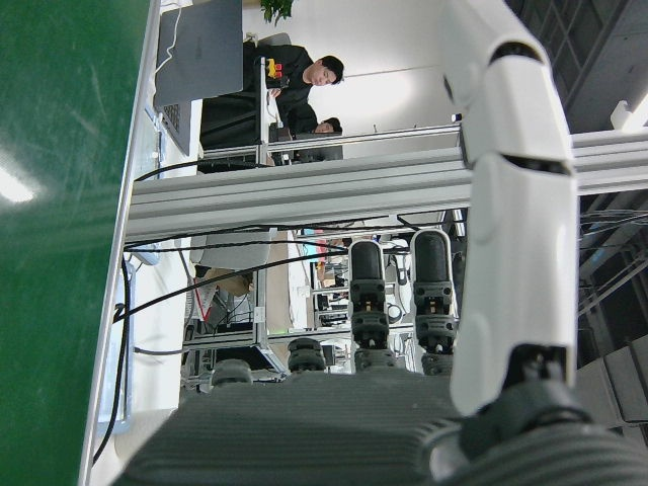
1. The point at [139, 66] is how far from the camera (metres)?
~0.406m
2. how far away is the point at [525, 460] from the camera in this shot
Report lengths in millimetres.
~68mm
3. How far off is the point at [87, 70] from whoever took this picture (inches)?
~12.5in
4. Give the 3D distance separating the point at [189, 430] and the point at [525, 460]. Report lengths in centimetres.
~5.9cm
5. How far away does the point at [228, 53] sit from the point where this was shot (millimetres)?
~1149mm
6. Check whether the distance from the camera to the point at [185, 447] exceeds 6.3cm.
yes
